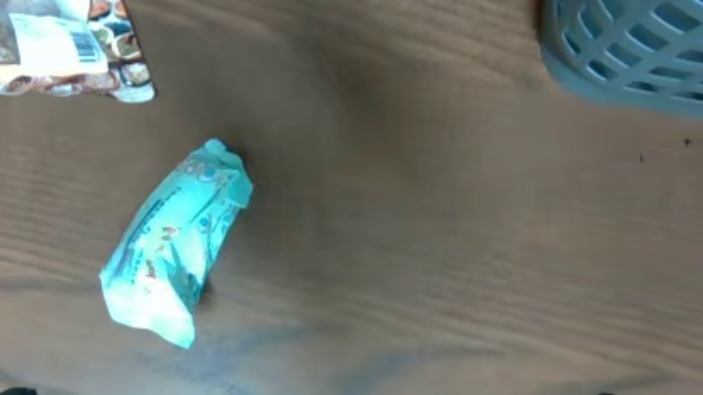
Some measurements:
The real width of the small teal packet is roughly 5.3 centimetres.
Based on the photo, the length of the small teal packet is estimated at 12.5 centimetres.
The camera's distance to the small teal packet comes out to 29.6 centimetres.
